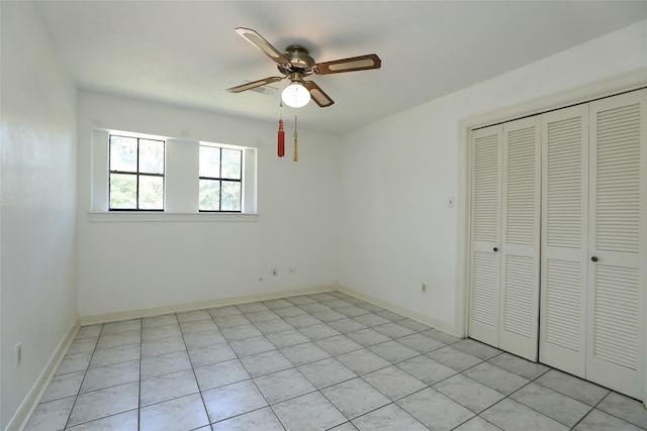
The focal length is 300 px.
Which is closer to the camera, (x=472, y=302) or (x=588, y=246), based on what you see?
(x=588, y=246)

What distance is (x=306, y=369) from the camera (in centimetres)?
251

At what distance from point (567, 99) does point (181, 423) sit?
3638 mm

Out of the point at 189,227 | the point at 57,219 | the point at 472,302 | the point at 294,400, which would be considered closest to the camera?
the point at 294,400

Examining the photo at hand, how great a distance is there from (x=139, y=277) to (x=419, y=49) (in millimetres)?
3907

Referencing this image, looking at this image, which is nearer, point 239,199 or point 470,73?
point 470,73

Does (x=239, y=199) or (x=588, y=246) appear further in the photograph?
(x=239, y=199)

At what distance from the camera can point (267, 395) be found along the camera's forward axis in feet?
7.04

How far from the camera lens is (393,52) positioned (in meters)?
2.49

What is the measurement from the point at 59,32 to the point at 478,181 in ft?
12.6

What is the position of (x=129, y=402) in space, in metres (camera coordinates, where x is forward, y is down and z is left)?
(2.04, 1.26, 1.31)

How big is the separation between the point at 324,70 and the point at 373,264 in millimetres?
2962

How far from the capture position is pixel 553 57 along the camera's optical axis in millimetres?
2508

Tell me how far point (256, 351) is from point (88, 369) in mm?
1333

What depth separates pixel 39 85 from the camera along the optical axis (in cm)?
211

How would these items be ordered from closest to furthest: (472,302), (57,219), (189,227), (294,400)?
(294,400) < (57,219) < (472,302) < (189,227)

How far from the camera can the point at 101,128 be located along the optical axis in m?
3.51

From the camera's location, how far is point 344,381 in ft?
7.68

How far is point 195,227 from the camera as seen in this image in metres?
4.07

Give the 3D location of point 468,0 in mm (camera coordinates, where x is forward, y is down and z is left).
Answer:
(1877, -1336, -900)

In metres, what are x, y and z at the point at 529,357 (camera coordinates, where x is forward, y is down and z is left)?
(2.70, 1.27, -1.83)

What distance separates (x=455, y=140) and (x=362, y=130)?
5.59ft

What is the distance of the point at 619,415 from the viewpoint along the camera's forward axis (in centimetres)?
196
